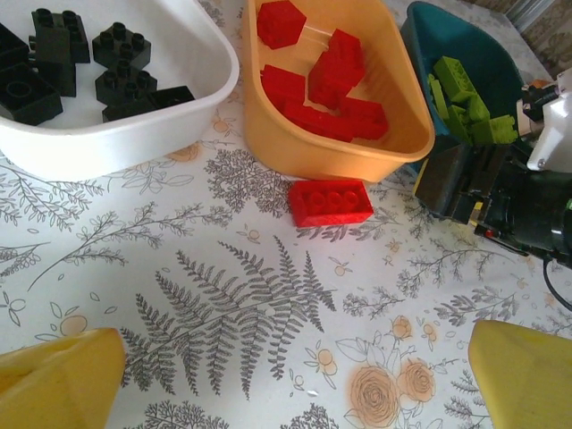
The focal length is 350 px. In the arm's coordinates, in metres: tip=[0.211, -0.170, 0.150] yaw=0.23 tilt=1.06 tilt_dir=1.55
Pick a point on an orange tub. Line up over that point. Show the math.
Orange tub: at (303, 153)
Where the gripper would land: (203, 389)
Offset right in the image ≈ 0.045 m
Offset up in the image ≈ 0.155 m
Image right, in the arm's axes = (cos(yaw), sin(yaw)) = (cos(0.23), sin(0.23)) = (0.974, 0.228)
Image up, in the arm's axes = (-sin(yaw), cos(yaw)) = (-0.228, 0.974)
Move = offset right × image right + offset up × image up = 0.045 × (0.974, 0.228) + 0.155 × (-0.228, 0.974) = (0.008, 0.161) m
Target = tip + move = (0.211, -0.170) + (0.008, 0.161) = (0.219, -0.009) m
Distance to move = √(0.008² + 0.161²) = 0.161 m
Lined up to begin with (within 0.02 m)? 0.161 ≥ 0.02, so no
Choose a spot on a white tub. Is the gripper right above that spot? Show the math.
White tub: at (116, 142)
Where the gripper would land: (203, 389)
Offset right in the image ≈ -0.074 m
Offset up in the image ≈ 0.121 m
Image right, in the arm's axes = (cos(yaw), sin(yaw)) = (cos(0.23), sin(0.23)) = (0.974, 0.228)
Image up, in the arm's axes = (-sin(yaw), cos(yaw)) = (-0.228, 0.974)
Move = offset right × image right + offset up × image up = -0.074 × (0.974, 0.228) + 0.121 × (-0.228, 0.974) = (-0.100, 0.101) m
Target = tip + move = (0.211, -0.170) + (-0.100, 0.101) = (0.111, -0.069) m
Distance to move = √((-0.100)² + 0.101²) = 0.142 m
Lined up (within 0.02 m)? 0.142 ≥ 0.02, so no
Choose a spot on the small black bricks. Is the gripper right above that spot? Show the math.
Small black bricks: at (124, 53)
Where the gripper would land: (203, 389)
Offset right in the image ≈ -0.094 m
Offset up in the image ≈ 0.226 m
Image right, in the arm's axes = (cos(yaw), sin(yaw)) = (cos(0.23), sin(0.23)) = (0.974, 0.228)
Image up, in the arm's axes = (-sin(yaw), cos(yaw)) = (-0.228, 0.974)
Move = offset right × image right + offset up × image up = -0.094 × (0.974, 0.228) + 0.226 × (-0.228, 0.974) = (-0.143, 0.199) m
Target = tip + move = (0.211, -0.170) + (-0.143, 0.199) = (0.068, 0.029) m
Distance to move = √((-0.143)² + 0.199²) = 0.245 m
Lined up (within 0.02 m)? 0.245 ≥ 0.02, so no
